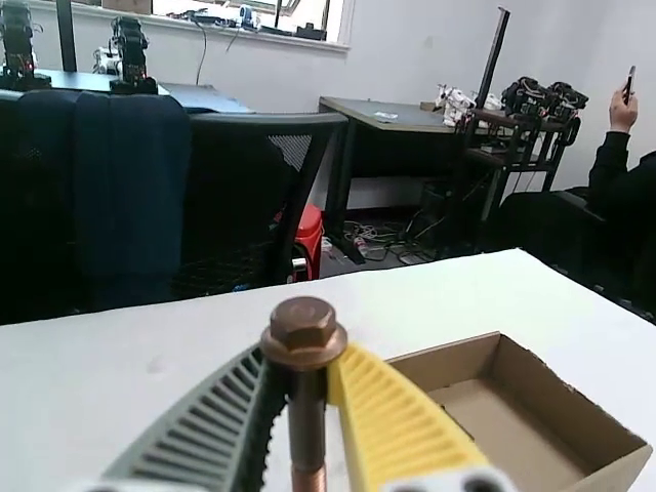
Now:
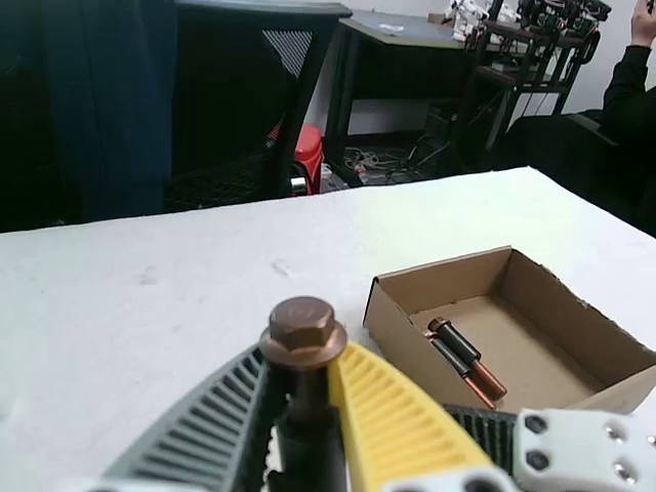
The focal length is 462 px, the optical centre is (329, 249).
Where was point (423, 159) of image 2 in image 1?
[420, 232]
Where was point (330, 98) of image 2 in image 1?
[330, 178]
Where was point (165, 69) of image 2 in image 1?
[180, 173]
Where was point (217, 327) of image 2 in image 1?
hidden
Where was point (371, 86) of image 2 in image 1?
[368, 166]
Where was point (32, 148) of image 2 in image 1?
[53, 241]
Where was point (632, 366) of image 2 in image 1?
[619, 450]
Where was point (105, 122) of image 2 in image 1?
[123, 220]
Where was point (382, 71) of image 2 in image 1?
[378, 152]
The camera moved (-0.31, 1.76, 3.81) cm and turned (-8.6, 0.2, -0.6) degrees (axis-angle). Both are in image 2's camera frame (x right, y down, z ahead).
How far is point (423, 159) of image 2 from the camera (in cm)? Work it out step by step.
Match in image 1: (420, 232)
Lens distortion: small
Without the rotation = (420, 232) rotated by (8.6, -0.2, 0.6) degrees = (420, 163)
Parallax in y = 163 - 159 = 4 px, too small to triangulate
Depth ~ 242.4 cm
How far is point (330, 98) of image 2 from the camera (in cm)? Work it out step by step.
Match in image 1: (330, 178)
Lens distortion: small
Without the rotation = (330, 178) rotated by (8.6, -0.2, 0.6) degrees = (330, 105)
Parallax in y = 105 - 98 = 7 px, too small to triangulate
Depth ~ 234.1 cm
